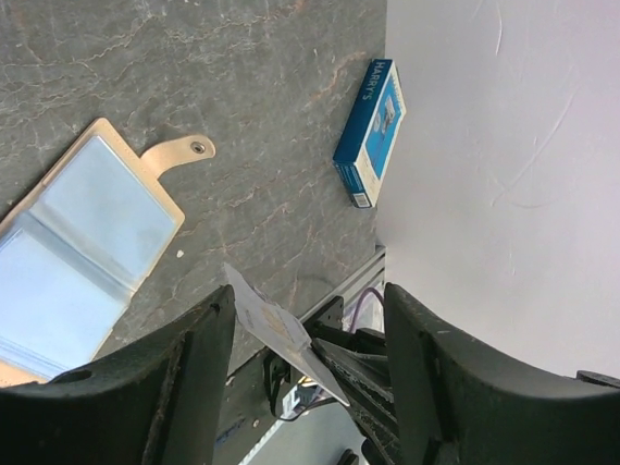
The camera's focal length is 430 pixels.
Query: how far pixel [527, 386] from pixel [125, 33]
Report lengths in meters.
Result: Close to 0.305 meters.
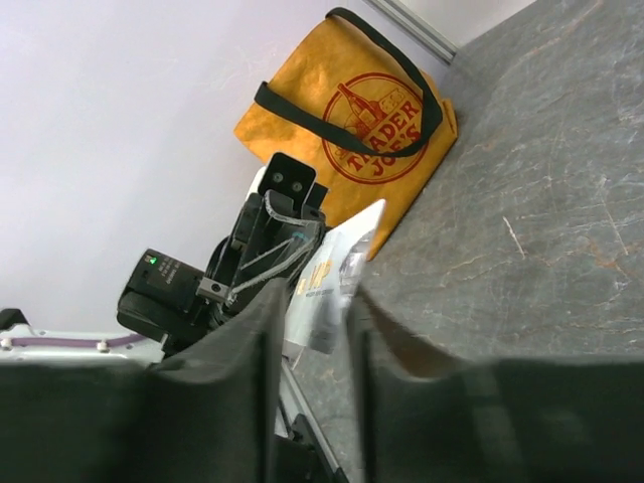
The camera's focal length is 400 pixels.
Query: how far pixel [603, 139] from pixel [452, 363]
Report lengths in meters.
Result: Close to 0.379 meters.
